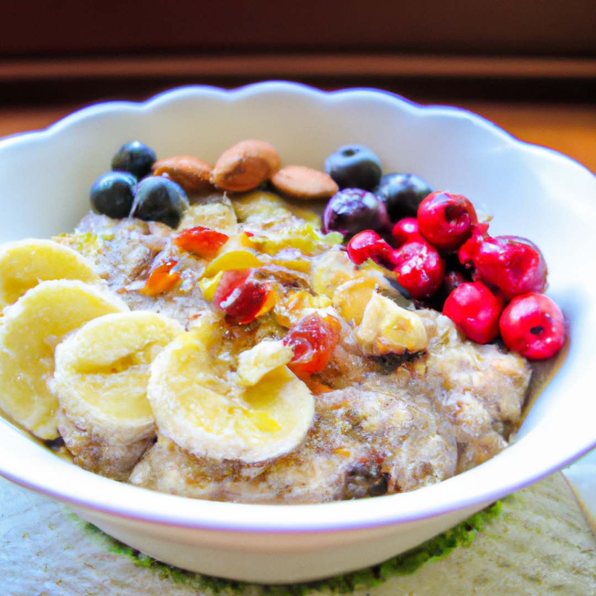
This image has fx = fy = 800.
In terms of distance to the camera, between the nut at (245, 165) and the cranberry at (508, 265) the larger belongs to the nut.
The real-world length of the bright red berry cluster at (474, 276) comes to approximately 2 in.
